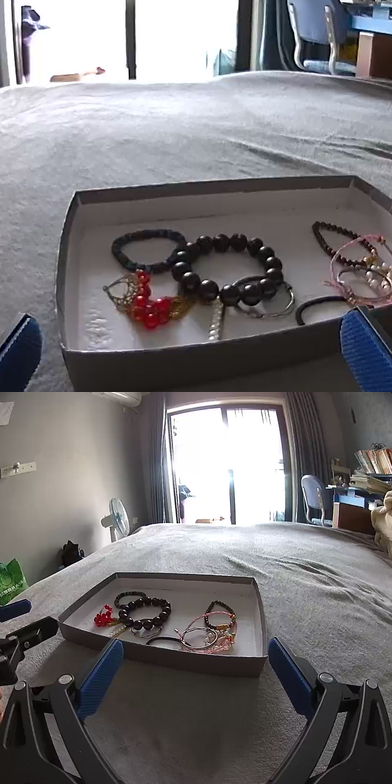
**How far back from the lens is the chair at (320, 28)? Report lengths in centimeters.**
137.0 cm

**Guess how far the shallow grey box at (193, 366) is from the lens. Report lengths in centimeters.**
17.4 cm

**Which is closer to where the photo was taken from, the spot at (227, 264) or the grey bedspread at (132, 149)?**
the spot at (227, 264)

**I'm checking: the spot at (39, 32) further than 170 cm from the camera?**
yes

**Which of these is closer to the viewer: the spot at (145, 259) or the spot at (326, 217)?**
the spot at (145, 259)

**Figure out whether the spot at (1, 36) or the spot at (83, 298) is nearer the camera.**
the spot at (83, 298)

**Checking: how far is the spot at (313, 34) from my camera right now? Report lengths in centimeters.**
142.4 cm

